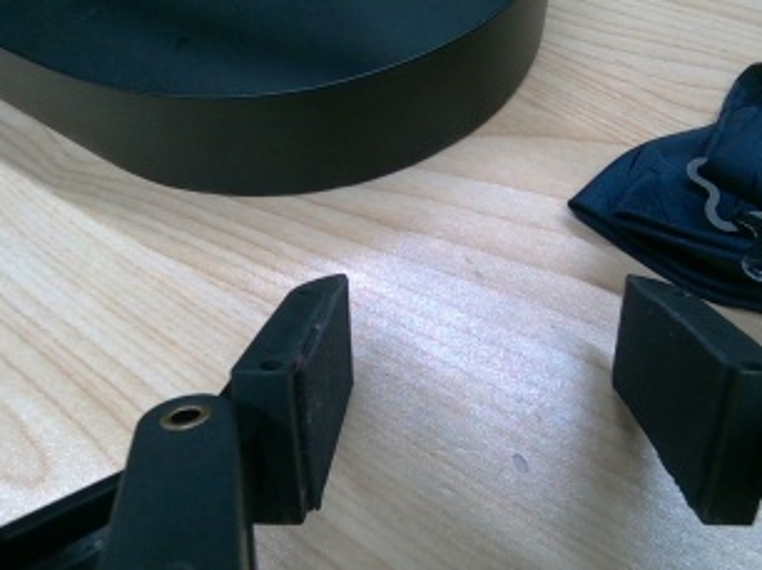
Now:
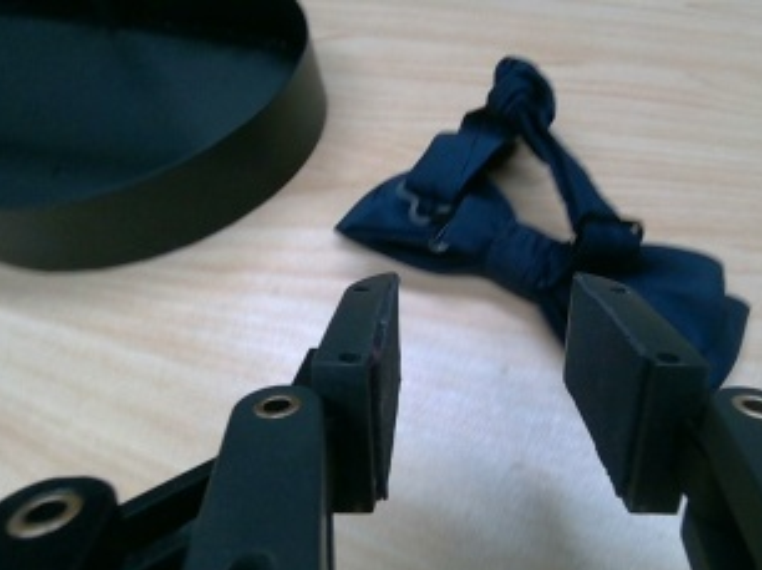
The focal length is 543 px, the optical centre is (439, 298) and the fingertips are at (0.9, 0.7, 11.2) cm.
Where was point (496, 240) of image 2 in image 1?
out of view
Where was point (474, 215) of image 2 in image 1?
out of view
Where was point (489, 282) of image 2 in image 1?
out of view
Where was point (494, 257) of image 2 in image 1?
out of view
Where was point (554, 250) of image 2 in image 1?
out of view
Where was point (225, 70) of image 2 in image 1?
out of view
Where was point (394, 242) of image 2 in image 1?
[671, 246]
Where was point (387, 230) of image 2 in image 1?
[674, 229]
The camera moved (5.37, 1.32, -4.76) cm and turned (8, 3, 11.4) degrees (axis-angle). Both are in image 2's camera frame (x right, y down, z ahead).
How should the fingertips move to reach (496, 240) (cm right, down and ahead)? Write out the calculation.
In image 1: out of view, so can't triangulate
Estimated depth ≈ 15.1 cm
Right of the camera = (x − centre x) × depth / focal length = (496 − 439) × 15.1 / 543 = 1.6 cm
Down from the camera = (y − centre y) × depth / focal length = (240 − 298) × 15.1 / 543 = -1.6 cm
Offset = (right, down, depth) − fingertips = (1.6, -1.6, 15.1) − (0.9, 0.7, 11.2) = (0.7, -2.3, 3.9) cm
Between the fingers? no
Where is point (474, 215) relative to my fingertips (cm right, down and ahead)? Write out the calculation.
In image 1: out of view, so can't triangulate
Estimated depth ≈ 15.3 cm
Right of the camera = (x − centre x) × depth / focal length = (474 − 439) × 15.3 / 543 = 1.0 cm
Down from the camera = (y − centre y) × depth / focal length = (215 − 298) × 15.3 / 543 = -2.3 cm
Offset = (right, down, depth) − fingertips = (1.0, -2.3, 15.3) − (0.9, 0.7, 11.2) = (0.1, -3.0, 4.1) cm
Between the fingers? no
